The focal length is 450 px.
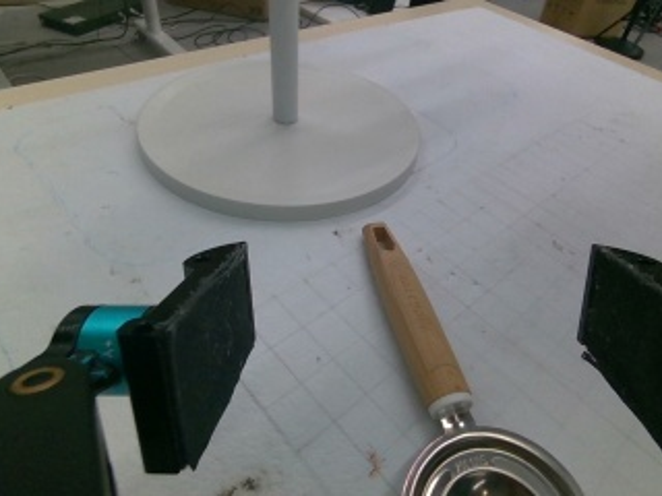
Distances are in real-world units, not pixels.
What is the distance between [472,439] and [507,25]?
23.18 inches

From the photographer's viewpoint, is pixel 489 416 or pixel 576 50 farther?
pixel 576 50

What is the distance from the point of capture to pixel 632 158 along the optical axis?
371mm

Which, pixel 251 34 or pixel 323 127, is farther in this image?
pixel 251 34

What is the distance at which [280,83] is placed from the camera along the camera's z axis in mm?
323

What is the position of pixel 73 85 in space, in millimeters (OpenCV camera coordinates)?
(-208, -132, 384)

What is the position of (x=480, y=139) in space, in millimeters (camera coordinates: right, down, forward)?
(128, -93, 373)

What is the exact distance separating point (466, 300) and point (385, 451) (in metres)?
0.098

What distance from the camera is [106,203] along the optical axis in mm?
286

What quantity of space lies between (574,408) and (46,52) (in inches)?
82.82

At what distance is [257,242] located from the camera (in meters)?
0.271

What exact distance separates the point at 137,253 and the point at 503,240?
0.221 meters

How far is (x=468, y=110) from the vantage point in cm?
40.7

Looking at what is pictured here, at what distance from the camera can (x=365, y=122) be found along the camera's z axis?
0.354 meters

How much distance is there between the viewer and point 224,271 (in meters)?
0.087

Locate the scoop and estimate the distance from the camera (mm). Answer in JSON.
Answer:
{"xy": [431, 373], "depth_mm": 194}

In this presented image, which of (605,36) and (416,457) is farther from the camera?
(605,36)

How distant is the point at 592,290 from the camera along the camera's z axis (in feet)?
0.309
